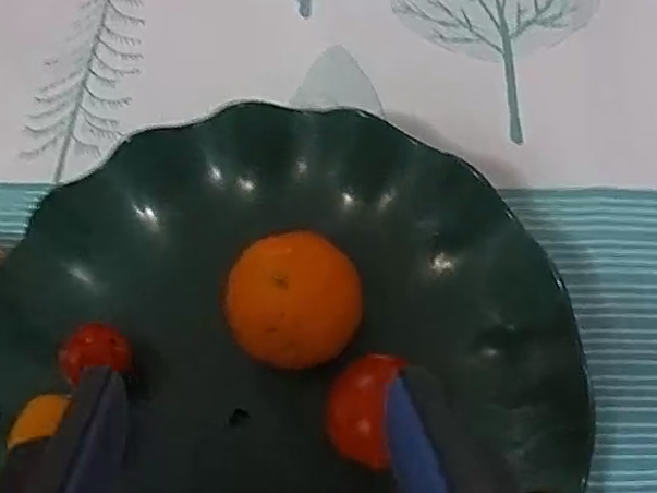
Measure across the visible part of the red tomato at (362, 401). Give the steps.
Actual span ≈ 3.4 cm
Edge pixels: (352, 460), (370, 354)
Span in pixels = sqrt((370 - 352)^2 + (460 - 354)^2) = 108 px
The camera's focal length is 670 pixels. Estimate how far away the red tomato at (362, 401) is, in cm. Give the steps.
Depth = focal length * actual span / span in pixels = 670 * 3.4 / 108 = 21.1 cm
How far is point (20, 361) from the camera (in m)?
0.258
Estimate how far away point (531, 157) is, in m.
0.244
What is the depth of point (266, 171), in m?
0.257
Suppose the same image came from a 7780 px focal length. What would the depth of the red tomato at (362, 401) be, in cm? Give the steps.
Depth = focal length * actual span / span in pixels = 7780 * 3.4 / 108 = 244.9 cm
